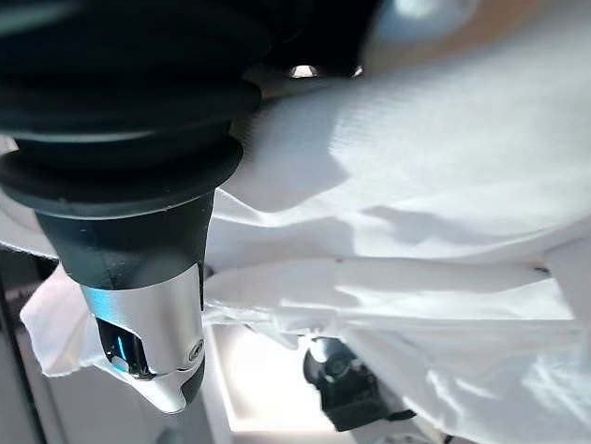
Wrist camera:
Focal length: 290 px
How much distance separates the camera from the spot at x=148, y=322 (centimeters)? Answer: ~8.4 centimeters.
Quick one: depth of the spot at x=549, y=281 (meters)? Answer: ~0.132 meters.
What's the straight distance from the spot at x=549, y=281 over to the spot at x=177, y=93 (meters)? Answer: ~0.161 meters.
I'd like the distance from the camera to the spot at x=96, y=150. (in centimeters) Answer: ~5.2 centimeters.
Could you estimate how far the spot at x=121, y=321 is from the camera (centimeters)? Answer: ~8.2 centimeters.
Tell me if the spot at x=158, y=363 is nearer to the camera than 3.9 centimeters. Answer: No.
